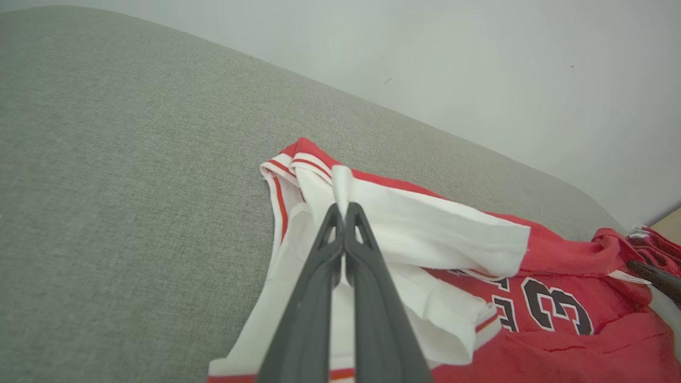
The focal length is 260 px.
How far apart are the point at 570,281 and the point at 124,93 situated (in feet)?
1.361

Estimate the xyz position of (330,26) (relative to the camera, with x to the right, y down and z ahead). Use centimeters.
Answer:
(-1.4, -29.7, 48.7)

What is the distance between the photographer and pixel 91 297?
4.17 inches

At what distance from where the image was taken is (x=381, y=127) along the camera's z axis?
0.315 meters

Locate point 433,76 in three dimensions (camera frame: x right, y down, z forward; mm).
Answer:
(205, -229, 555)

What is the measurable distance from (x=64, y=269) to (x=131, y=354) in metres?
0.049

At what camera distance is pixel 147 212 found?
13.7 centimetres

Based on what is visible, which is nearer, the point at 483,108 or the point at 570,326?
the point at 570,326

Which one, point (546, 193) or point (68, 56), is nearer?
point (68, 56)

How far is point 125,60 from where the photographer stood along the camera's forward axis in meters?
0.226

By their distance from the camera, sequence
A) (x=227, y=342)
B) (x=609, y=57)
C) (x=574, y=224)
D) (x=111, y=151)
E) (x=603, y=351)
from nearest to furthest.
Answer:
(x=227, y=342) → (x=111, y=151) → (x=603, y=351) → (x=574, y=224) → (x=609, y=57)

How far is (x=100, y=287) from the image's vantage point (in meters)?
0.109

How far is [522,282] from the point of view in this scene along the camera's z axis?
0.677 feet

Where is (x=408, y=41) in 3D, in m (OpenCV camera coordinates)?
(0.139, -0.282, 0.510)

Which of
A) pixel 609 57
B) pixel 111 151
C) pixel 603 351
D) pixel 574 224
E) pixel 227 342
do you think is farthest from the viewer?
pixel 609 57

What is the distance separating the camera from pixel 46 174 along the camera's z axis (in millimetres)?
131

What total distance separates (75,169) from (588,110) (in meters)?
0.923

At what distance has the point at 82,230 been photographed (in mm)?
120

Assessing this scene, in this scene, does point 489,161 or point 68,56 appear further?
point 489,161

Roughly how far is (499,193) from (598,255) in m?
0.109

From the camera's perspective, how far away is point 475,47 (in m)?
0.520

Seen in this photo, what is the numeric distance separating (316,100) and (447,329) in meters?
0.256

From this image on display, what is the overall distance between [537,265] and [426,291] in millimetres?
137
